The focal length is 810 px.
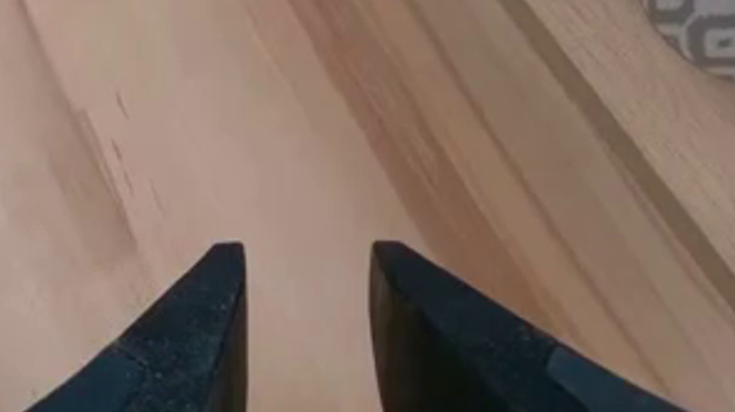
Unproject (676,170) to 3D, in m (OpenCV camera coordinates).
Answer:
(0.076, -0.010, 0.214)

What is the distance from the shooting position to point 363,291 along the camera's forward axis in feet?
1.134

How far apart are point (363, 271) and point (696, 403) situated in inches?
5.51

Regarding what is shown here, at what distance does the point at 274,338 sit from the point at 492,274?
9.6cm

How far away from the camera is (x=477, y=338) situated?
0.263 ft

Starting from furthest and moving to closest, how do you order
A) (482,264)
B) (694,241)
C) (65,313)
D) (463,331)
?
(482,264) → (65,313) → (694,241) → (463,331)

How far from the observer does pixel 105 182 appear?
345mm

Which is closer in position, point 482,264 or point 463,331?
point 463,331

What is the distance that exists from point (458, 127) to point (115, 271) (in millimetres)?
164

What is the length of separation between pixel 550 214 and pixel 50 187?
219 millimetres

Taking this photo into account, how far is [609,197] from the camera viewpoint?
36.7cm

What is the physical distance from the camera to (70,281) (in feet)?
1.094

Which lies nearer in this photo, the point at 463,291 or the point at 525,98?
the point at 463,291

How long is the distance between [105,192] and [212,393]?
0.971 ft

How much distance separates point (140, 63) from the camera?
1.185 feet

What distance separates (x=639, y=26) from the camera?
0.223 m

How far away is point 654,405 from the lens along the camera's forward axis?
70 millimetres

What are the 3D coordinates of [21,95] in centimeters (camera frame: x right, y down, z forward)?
(-16.1, -5.1, 35.1)

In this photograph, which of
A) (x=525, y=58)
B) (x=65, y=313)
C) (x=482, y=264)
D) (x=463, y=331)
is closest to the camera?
(x=463, y=331)

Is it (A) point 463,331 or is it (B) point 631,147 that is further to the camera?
(B) point 631,147

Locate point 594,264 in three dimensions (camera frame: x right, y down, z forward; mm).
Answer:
(93, 23, 359)

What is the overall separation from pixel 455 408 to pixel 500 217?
0.285 metres

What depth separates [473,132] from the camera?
36.8cm
